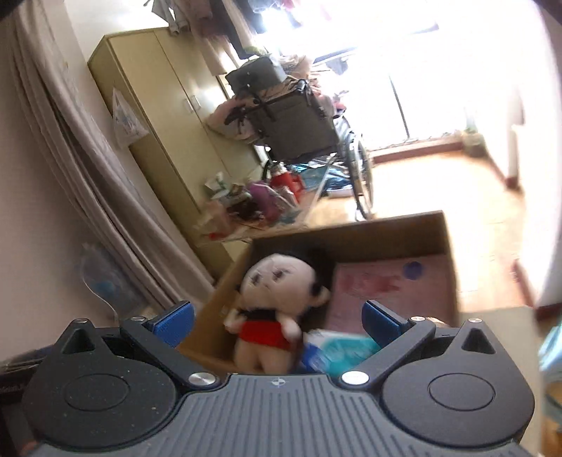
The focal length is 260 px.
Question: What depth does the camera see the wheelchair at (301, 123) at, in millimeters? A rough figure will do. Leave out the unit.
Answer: 1252

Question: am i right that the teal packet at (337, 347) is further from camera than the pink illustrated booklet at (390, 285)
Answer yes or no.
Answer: No.

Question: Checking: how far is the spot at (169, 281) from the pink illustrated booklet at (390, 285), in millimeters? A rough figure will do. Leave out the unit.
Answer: 1014

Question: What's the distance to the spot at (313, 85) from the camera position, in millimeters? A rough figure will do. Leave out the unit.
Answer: 1132

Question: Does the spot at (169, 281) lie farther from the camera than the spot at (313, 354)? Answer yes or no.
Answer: Yes.

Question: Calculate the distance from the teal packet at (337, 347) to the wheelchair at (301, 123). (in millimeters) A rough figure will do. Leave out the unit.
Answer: 1213

